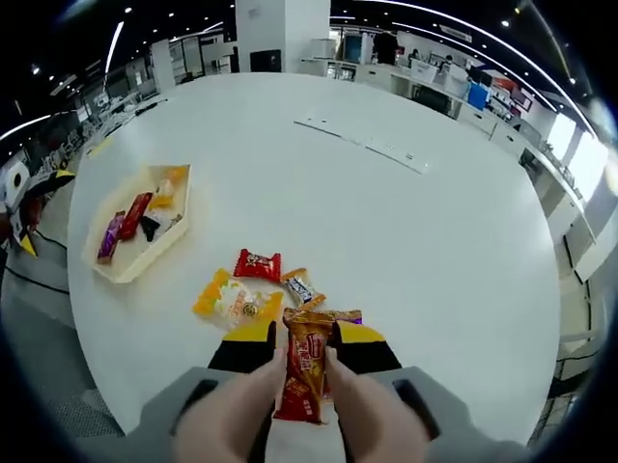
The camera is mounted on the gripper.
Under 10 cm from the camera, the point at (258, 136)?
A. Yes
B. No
B
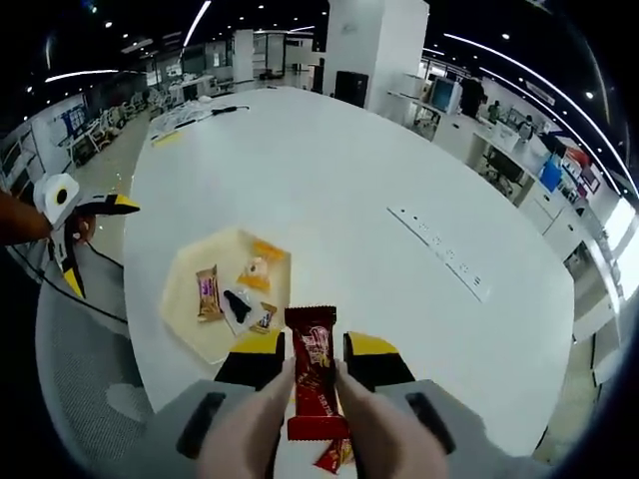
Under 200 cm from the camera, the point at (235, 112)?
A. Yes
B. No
A
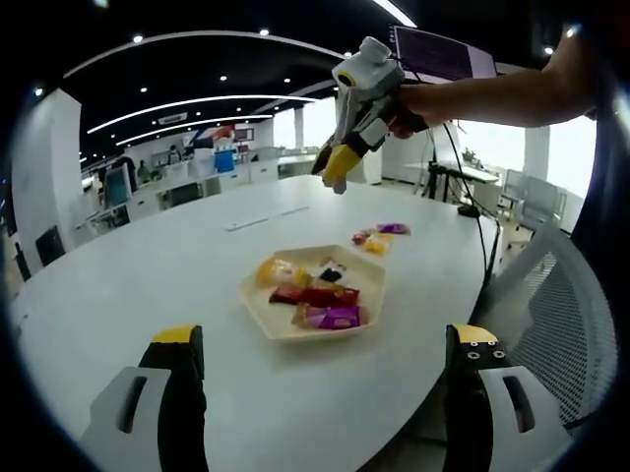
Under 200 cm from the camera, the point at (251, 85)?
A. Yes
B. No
B
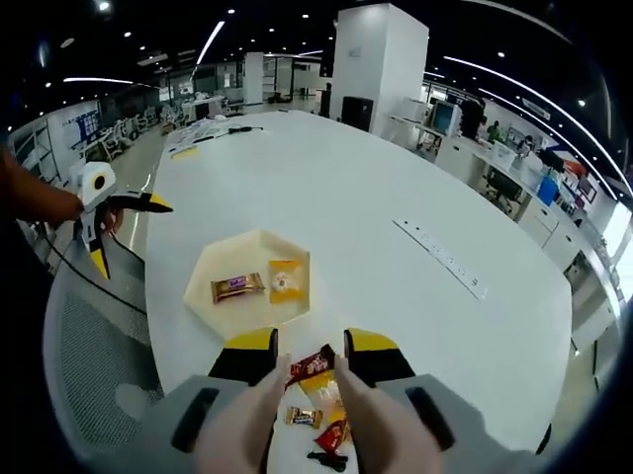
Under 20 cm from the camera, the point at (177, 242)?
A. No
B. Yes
A
